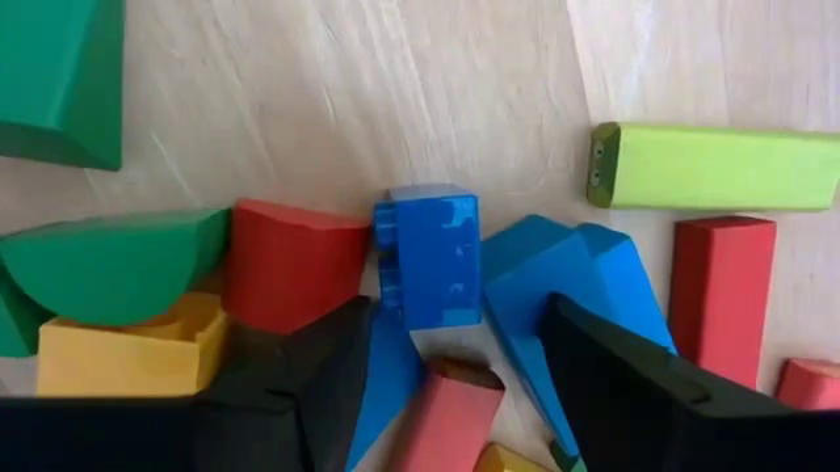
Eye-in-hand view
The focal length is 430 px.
Closer to the gripper's fingertips: the red bar at (722,295) or the blue studded block at (429,256)?
=> the blue studded block
Of the red block at (292,266) and the lime green bar at (715,167), which one is farther from the gripper's fingertips?
=> the lime green bar
Between the green half-round at (113,262) and the blue wedge at (565,283), which sits farther from the robot's fingertips?
=> the green half-round
